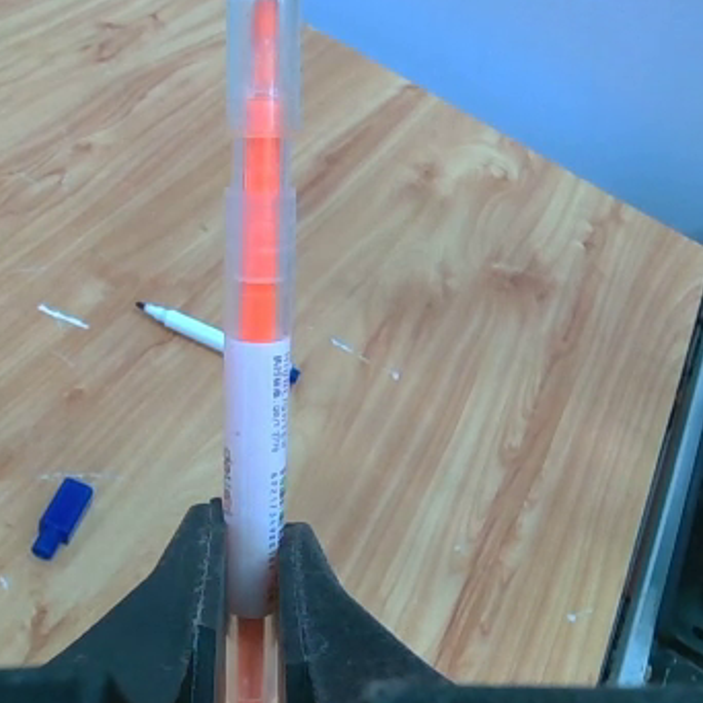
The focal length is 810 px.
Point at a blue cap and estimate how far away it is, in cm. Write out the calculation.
Position in the image: (70, 502)
Opposite edges: (39, 558), (81, 482)
Span in the image = √((81 − 39)² + (558 − 482)²) = 87 px
Actual span ≈ 3.4 cm
Depth = focal length × actual span ÷ span in the image = 810 × 3.4 ÷ 87 = 31.7 cm
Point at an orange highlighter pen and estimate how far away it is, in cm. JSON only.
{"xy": [268, 251], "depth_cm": 11.0}
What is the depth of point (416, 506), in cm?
37.5
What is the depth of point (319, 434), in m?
0.385
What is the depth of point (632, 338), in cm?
49.8
